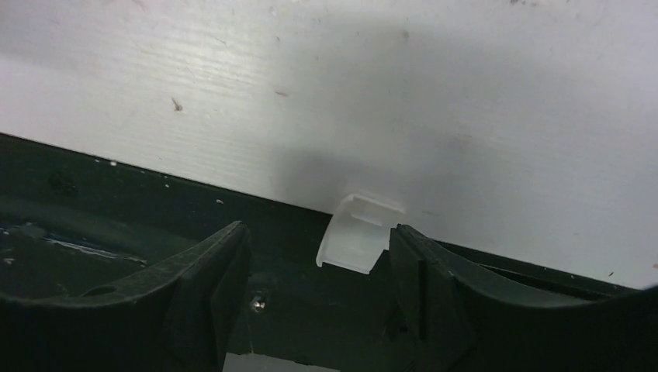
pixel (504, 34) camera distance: 13.6 centimeters
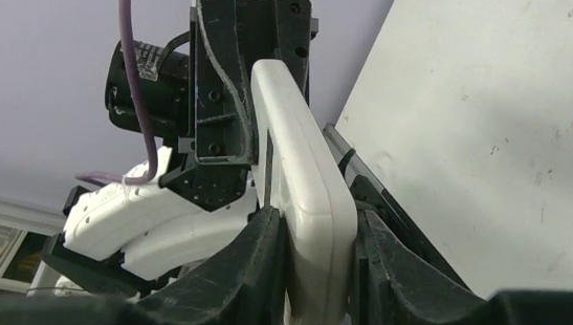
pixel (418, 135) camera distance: 51.9 centimeters
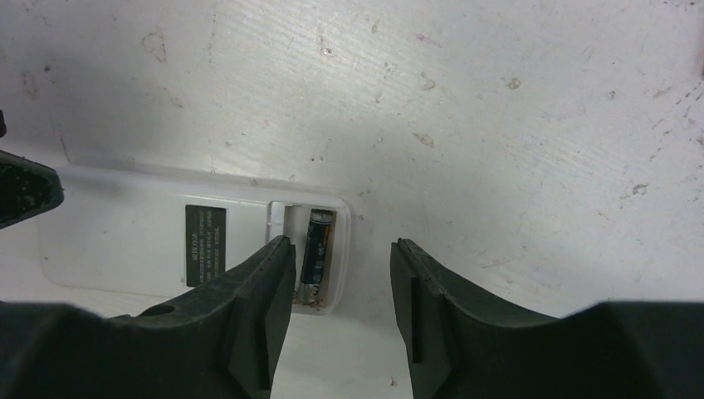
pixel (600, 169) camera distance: 16.3 centimeters
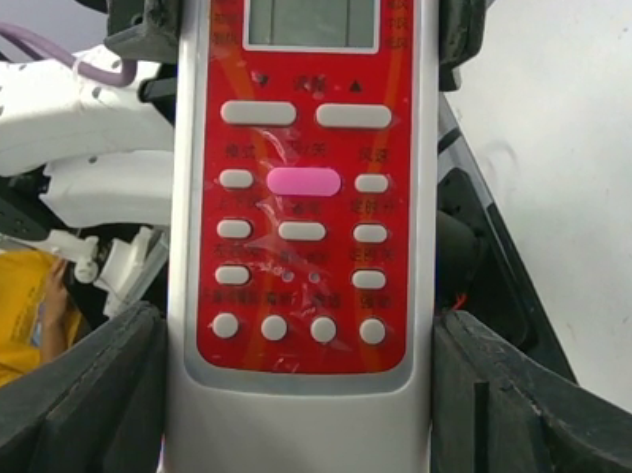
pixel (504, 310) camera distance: 45.5 centimeters
